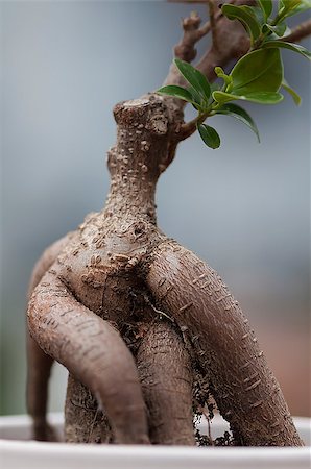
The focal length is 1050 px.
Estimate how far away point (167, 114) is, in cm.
58.6
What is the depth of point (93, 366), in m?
0.487
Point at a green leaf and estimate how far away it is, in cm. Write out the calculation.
Pixel: (248, 97)
Opposite edges: (213, 97), (282, 98)
Span in the image = sqrt((282 - 213)**2 + (98 - 97)**2) = 69 px
Physical span ~ 3.5 cm
Distance from the camera = focal length * physical span / span in the image = 1050 * 3.5 / 69 = 53.3 cm
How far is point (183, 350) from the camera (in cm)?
54.1
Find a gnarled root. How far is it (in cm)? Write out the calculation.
Pixel: (222, 347)
Opposite edges: (162, 245), (281, 445)
Span in the image = sqrt((281 - 162)**2 + (445 - 245)**2) = 233 px
Physical span ~ 12.0 cm
Distance from the camera = focal length * physical span / span in the image = 1050 * 12.0 / 233 = 54.1 cm
